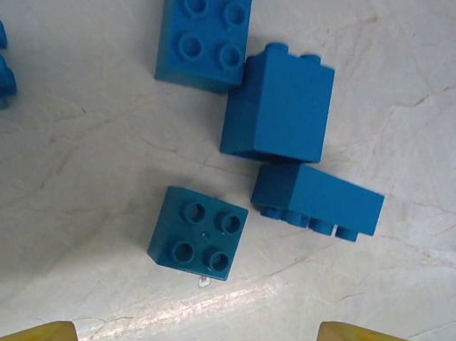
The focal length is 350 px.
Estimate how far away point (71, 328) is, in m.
0.089
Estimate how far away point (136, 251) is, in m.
0.150
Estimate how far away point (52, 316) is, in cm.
14.1
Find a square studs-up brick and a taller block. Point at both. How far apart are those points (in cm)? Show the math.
Square studs-up brick: at (199, 233), depth ≈ 13.8 cm
Taller block: at (278, 103), depth ≈ 13.0 cm
Offset in the image plane ≈ 5.8 cm
Depth offset = 13.8 − 13.0 = 0.8 cm
Total distance = √(offset in the image plane² + depth offset²) = √(5.8² + 0.8²) = 5.9 cm
